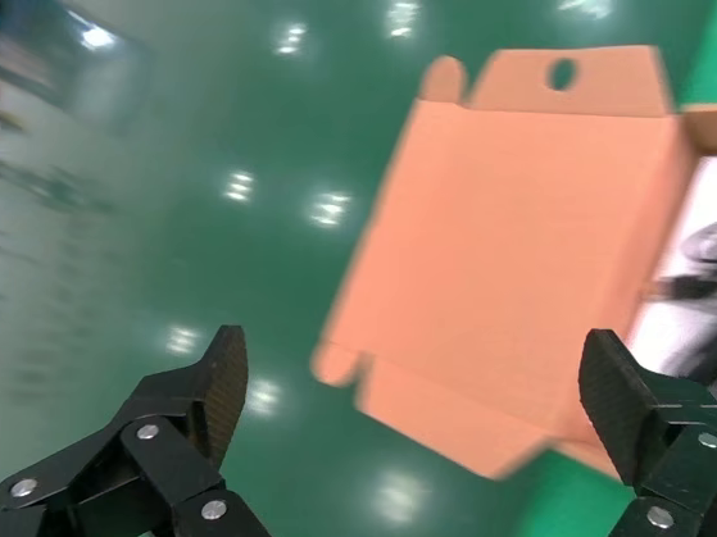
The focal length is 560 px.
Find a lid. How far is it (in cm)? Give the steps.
Position in the image: (503, 256)
Edges: (452, 458), (559, 51)
Apparent span = sqrt((559 - 452)^2 + (458 - 51)^2) = 421 px
Real span: about 31.6 cm
Distance = focal length * real span / apparent span = 560 * 31.6 / 421 = 42.0 cm
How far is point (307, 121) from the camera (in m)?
0.66
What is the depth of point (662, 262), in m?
0.38
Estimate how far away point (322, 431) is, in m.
0.54
